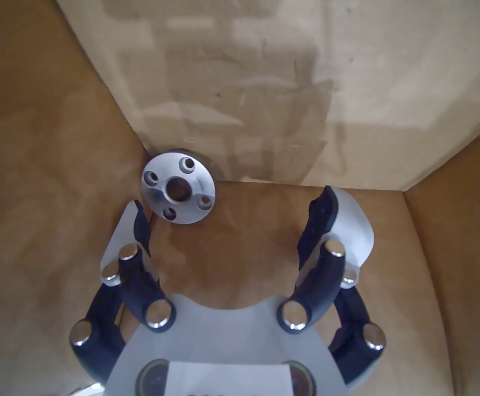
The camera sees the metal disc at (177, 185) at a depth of 14.7 cm.
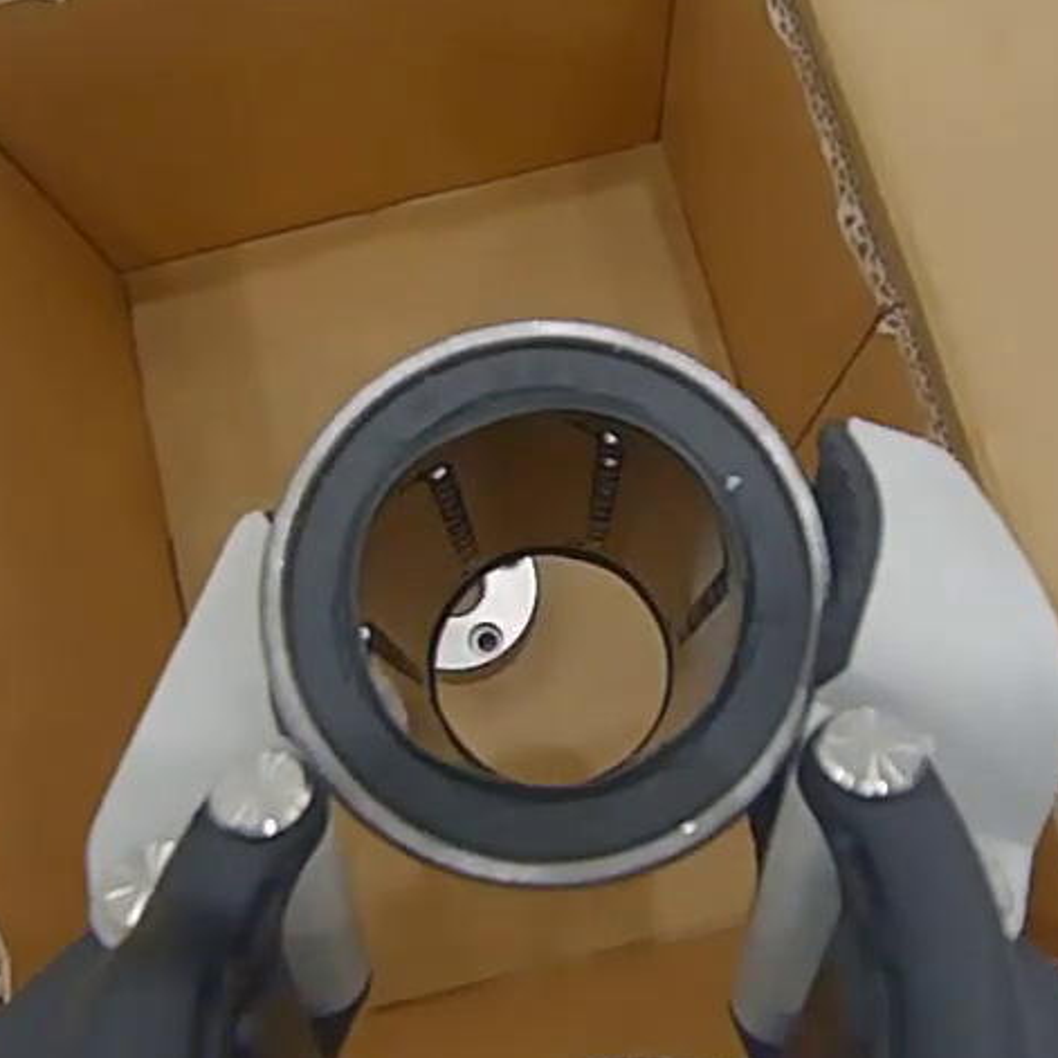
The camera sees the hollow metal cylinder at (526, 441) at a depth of 10.5 cm.
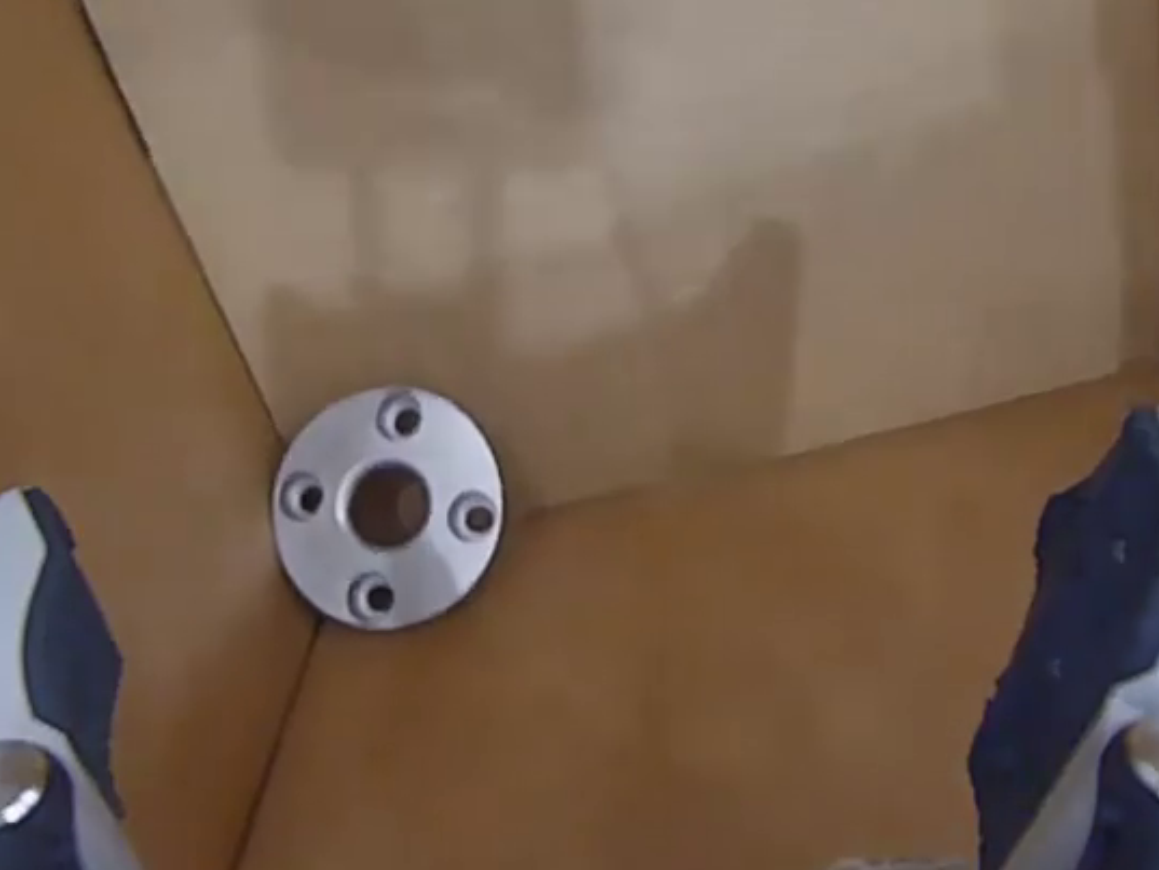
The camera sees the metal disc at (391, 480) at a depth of 25.0 cm.
